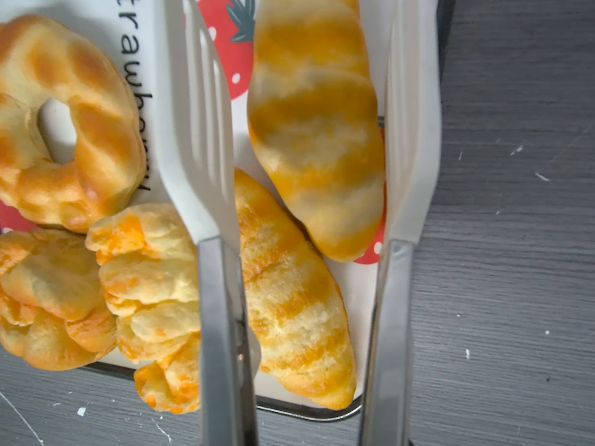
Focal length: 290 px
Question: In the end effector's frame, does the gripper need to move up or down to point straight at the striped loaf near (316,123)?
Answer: It's up in the gripper's frame.

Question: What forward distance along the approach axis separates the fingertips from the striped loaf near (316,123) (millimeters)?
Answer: About 70 mm along the axis.

